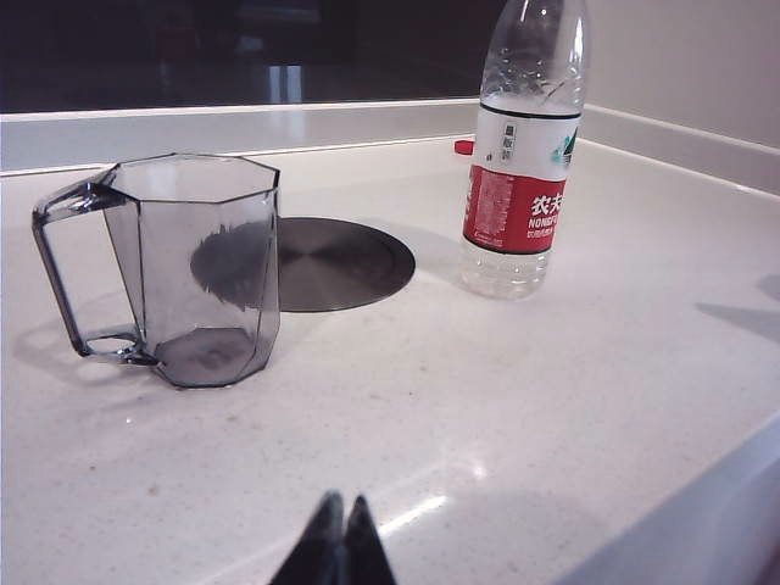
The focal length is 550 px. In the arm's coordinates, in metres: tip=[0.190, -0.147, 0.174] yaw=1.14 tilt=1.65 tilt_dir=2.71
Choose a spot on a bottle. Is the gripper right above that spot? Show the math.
Bottle: at (531, 94)
Spot straight below the gripper: below the image
Error right in the image: about 0.084 m
Error up in the image: about 0.277 m
Image right, in the arm's axes = (cos(yaw), sin(yaw)) = (cos(1.14), sin(1.14)) = (0.418, 0.909)
Image up, in the arm's axes = (-sin(yaw), cos(yaw)) = (-0.909, 0.418)
Move = error right * image right + error up * image up = 0.084 * (0.418, 0.909) + 0.277 * (-0.909, 0.418) = (-0.217, 0.192) m
Goal = tip + move = (0.190, -0.147) + (-0.217, 0.192) = (-0.027, 0.045) m
Length of the move = sqrt((-0.217)^2 + 0.192^2) = 0.290 m
Lined up (within 0.02 m)? 0.290 >= 0.02, so no
